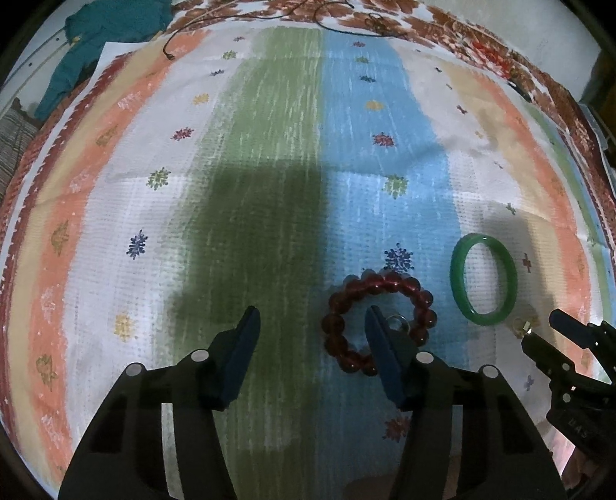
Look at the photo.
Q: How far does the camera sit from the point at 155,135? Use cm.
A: 17.6 centimeters.
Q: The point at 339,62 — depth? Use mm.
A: 239 millimeters.
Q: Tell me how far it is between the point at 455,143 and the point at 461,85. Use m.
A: 0.206 meters.
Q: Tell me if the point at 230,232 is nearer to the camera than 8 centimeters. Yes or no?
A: No.
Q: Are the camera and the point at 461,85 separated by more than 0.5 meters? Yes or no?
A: No.
